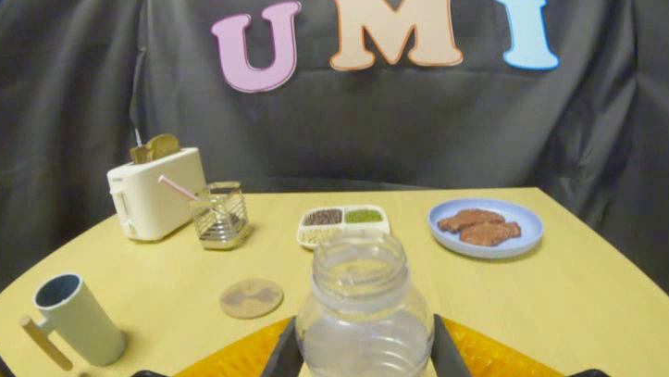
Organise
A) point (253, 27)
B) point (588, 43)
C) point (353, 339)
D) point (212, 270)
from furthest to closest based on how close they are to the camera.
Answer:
point (253, 27)
point (588, 43)
point (212, 270)
point (353, 339)

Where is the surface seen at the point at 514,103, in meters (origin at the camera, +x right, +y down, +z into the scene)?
(0.462, -0.267, 0.667)

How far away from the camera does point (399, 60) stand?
2.358 ft

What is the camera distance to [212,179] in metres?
1.004

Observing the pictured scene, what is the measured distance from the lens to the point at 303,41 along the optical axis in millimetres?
766

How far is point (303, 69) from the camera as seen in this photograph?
0.795 metres

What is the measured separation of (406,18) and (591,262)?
0.756 metres

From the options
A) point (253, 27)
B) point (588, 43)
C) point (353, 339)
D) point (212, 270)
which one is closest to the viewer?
point (353, 339)

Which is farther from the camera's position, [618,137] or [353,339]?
[618,137]

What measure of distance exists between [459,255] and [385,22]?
0.687 meters

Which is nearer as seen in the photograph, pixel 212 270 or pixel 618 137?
pixel 212 270

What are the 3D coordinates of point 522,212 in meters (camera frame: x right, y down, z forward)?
(0.303, 0.042, 0.424)

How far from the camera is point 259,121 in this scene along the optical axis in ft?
2.924

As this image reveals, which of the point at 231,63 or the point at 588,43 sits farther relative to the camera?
the point at 231,63

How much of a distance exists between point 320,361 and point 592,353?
10.17 inches

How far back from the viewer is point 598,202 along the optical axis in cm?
66.2

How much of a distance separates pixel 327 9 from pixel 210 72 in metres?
0.438

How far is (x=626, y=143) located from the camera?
57.0 centimetres

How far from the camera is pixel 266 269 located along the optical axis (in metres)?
0.404

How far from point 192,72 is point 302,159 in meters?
0.546

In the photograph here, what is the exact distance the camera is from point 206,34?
84.1 cm

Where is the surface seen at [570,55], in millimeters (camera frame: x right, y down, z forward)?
(614, -438, 560)

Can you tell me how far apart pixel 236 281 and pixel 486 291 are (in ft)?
1.047
